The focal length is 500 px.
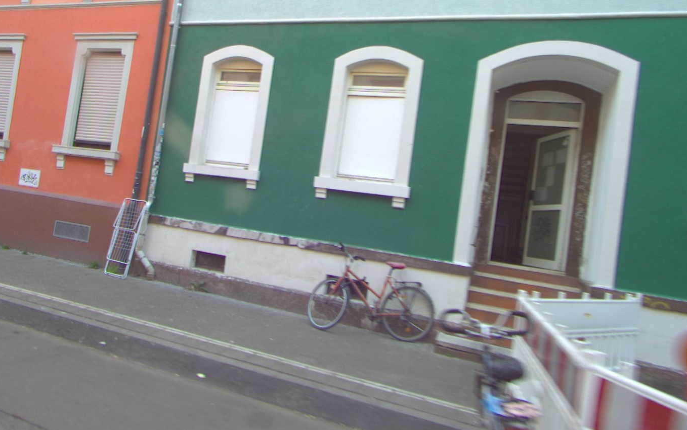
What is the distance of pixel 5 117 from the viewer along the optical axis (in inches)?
373

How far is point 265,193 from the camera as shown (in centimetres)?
775

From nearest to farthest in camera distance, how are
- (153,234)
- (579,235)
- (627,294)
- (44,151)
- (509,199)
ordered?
1. (627,294)
2. (579,235)
3. (153,234)
4. (44,151)
5. (509,199)

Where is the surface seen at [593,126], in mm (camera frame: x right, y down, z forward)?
(3491, -1197, 7375)

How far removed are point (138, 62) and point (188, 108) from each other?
1455 millimetres

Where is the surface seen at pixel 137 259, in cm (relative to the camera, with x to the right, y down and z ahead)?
(-354, 74, 828)

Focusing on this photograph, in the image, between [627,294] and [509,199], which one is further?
[509,199]

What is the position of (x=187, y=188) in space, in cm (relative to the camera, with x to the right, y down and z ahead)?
(-261, -42, 815)

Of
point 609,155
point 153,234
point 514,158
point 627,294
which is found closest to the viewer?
point 627,294

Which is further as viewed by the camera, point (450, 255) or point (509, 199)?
point (509, 199)

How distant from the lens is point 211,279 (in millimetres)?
7807

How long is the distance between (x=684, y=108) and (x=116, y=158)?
27.4 ft

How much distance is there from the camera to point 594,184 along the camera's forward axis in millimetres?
7375

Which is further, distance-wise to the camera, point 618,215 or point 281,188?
point 281,188

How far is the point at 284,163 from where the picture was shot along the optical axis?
25.1 feet

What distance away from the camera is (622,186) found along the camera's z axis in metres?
6.41

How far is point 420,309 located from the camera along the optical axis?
693 cm

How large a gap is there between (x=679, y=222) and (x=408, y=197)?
10.3 ft

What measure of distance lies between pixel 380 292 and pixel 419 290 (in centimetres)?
57

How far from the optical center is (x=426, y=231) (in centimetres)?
701

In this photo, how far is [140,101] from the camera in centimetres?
854

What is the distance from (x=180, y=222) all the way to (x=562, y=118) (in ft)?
20.1

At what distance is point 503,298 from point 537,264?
1.51 metres
